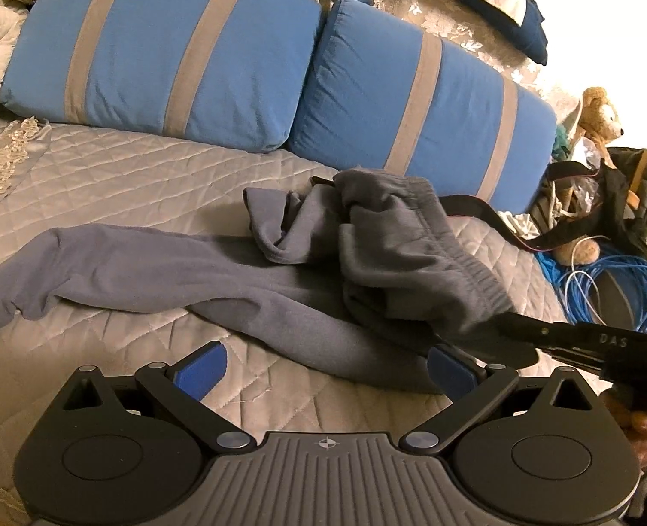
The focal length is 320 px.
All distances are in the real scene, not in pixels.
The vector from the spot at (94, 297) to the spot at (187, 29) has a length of 42.4 centimeters.
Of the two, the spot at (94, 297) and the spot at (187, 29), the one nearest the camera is the spot at (94, 297).
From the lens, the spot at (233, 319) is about 25.4 centimeters away.
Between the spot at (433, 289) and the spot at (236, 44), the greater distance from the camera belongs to the spot at (236, 44).
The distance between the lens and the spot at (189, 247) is 30.2 centimeters.
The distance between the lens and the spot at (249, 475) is 4.9 centimeters.
